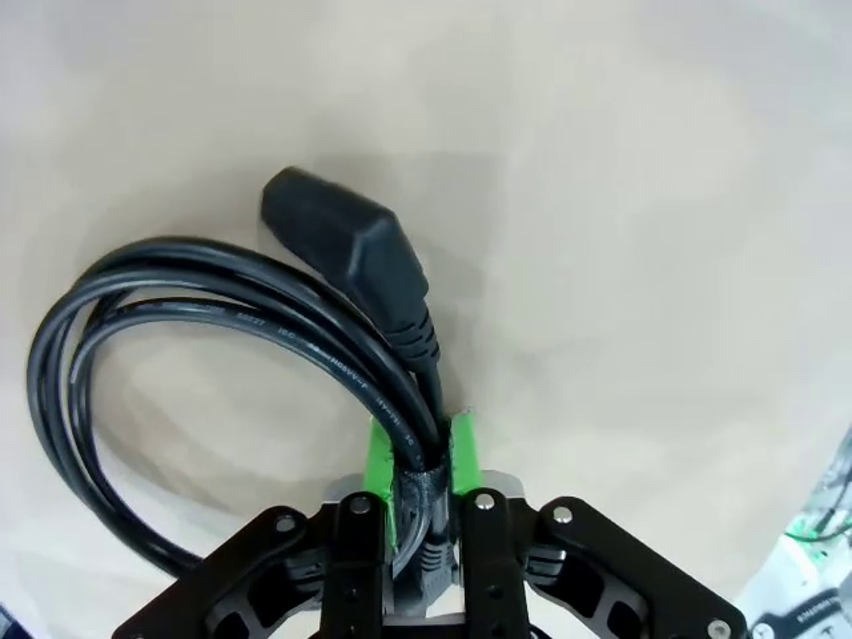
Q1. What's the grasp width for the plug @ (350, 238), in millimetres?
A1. 19 millimetres.

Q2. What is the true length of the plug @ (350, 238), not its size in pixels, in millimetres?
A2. 53 millimetres.

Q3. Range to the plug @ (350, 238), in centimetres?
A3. 9.6 centimetres.

